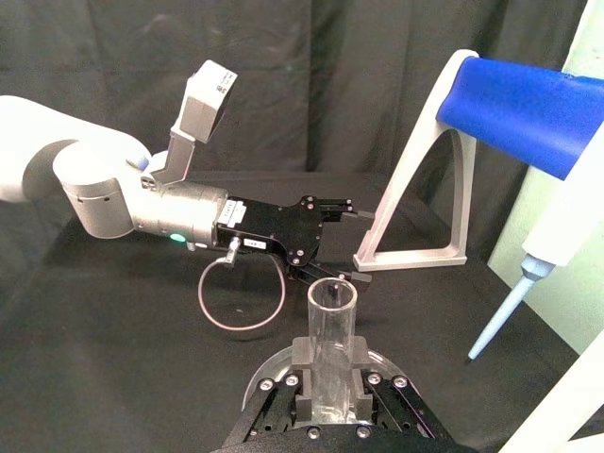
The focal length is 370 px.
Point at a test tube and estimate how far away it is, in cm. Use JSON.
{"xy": [332, 296], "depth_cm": 13.9}
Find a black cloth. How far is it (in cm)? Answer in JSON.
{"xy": [116, 365], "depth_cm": 34.0}
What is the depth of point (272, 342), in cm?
37.8
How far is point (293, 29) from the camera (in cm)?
65.6
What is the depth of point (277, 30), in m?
0.655
